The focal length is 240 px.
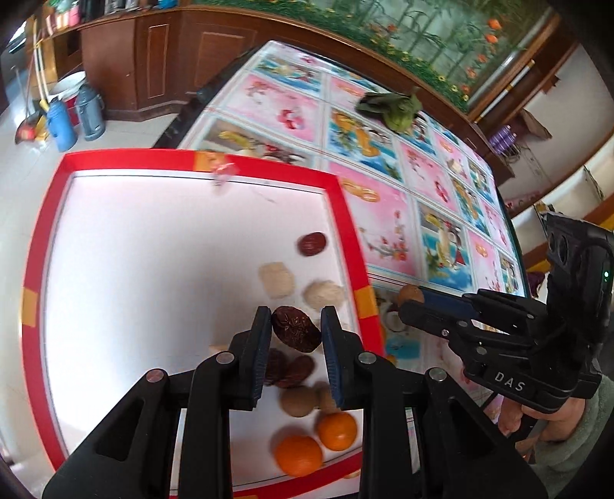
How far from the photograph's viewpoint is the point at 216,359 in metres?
0.076

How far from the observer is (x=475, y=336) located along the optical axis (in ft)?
0.334

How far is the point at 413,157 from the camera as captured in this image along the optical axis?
0.372m

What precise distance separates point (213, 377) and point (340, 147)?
30.8 centimetres

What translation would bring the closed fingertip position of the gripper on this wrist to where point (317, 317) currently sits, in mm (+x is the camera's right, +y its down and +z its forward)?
(18, 17, 51)

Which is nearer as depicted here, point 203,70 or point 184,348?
point 184,348

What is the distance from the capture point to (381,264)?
0.783 feet

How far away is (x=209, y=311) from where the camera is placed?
15.2cm

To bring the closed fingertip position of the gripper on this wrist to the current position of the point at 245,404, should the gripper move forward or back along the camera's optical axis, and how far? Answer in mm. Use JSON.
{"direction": "back", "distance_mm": 66}

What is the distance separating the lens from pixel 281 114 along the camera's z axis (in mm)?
282

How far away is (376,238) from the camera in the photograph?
251 mm

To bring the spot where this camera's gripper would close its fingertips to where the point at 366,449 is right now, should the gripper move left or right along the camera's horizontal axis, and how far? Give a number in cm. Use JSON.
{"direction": "right", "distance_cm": 1.9}

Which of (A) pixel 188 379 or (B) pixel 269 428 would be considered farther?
(B) pixel 269 428

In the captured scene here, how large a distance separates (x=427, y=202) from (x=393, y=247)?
13.7cm

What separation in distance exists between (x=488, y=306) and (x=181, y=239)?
0.801ft

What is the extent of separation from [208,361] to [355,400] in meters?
0.053

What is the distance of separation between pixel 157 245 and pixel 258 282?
8.2cm

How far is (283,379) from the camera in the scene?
5.59 inches

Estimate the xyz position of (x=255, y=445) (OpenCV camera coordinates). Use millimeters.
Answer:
(-28, 136, 123)

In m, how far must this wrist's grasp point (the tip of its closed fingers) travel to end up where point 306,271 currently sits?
0.068

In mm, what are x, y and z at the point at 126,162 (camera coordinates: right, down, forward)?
(-140, -74, 149)

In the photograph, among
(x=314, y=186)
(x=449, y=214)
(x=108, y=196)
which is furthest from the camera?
(x=449, y=214)

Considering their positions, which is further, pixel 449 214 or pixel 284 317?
pixel 449 214

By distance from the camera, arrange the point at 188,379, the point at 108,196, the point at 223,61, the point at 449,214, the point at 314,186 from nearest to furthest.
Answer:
1. the point at 188,379
2. the point at 108,196
3. the point at 314,186
4. the point at 449,214
5. the point at 223,61

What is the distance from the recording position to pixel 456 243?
31.6cm

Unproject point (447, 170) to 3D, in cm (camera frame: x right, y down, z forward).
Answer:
(33.7, -17.9, 42.1)

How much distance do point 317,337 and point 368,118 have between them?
1.329ft
